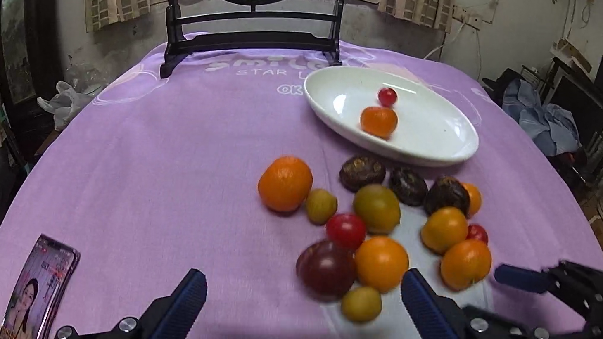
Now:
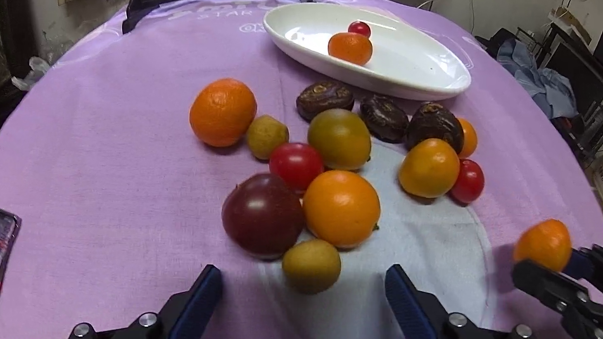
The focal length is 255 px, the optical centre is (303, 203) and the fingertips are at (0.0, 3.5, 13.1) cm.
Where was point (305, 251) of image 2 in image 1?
[358, 296]
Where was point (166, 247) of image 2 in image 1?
[245, 292]
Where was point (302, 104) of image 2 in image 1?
[345, 177]
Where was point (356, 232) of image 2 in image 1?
[393, 280]
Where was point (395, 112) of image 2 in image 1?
[417, 183]
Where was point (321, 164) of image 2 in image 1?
[365, 230]
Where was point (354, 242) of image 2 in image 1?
[391, 287]
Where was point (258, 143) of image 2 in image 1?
[316, 213]
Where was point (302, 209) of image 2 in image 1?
[354, 265]
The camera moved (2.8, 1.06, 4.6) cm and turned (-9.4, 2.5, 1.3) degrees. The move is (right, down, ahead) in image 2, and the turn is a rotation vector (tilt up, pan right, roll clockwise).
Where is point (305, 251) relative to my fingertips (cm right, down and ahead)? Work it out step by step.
Same point in image 1: (358, 296)
Lens distortion: too large to triangulate
Depth ≈ 10.7 cm
Right of the camera = (x - centre x) × depth / focal length = (305 - 303) × 10.7 / 255 = 0.1 cm
Down from the camera = (y - centre y) × depth / focal length = (251 - 203) × 10.7 / 255 = 2.0 cm
Offset = (right, down, depth) - fingertips = (0.1, 2.0, 10.7) - (0.0, 3.5, 13.1) = (0.1, -1.5, -2.4) cm
Between the fingers? no
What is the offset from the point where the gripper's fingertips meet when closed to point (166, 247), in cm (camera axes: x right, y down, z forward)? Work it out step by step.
Same point in image 1: (245, 292)
Lens distortion: too large to triangulate
Depth ≈ 12.1 cm
Right of the camera ≈ -7.3 cm
Down from the camera ≈ 2.4 cm
Offset = (right, down, depth) - fingertips = (-7.3, 2.4, 12.1) - (0.0, 3.5, 13.1) = (-7.3, -1.1, -1.0) cm
Between the fingers? no
